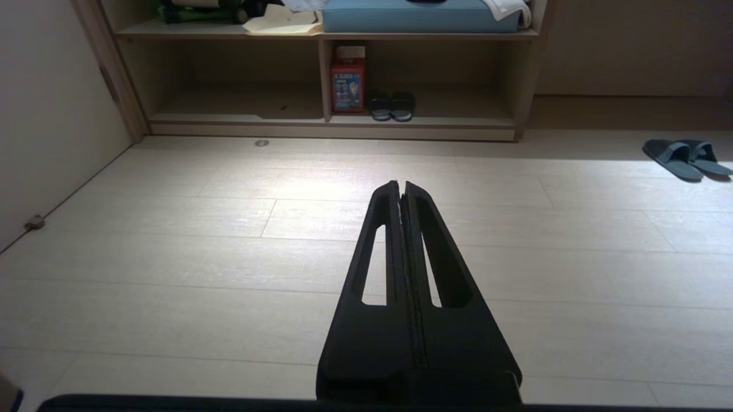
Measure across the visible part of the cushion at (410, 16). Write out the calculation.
Real size ≈ 70.4 cm
Edge pixels: (323, 16), (519, 16)
Size in pixels = 519 - 323 = 196 px
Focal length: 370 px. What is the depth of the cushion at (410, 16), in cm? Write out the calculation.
Distance = focal length * real size / size in pixels = 370 * 70.4 / 196 = 132.9 cm
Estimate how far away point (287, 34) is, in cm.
133.7
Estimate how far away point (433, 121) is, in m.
1.593
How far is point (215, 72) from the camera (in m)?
1.976
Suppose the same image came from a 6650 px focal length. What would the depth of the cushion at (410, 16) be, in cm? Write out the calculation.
Distance = focal length * real size / size in pixels = 6650 * 70.4 / 196 = 2388.6 cm
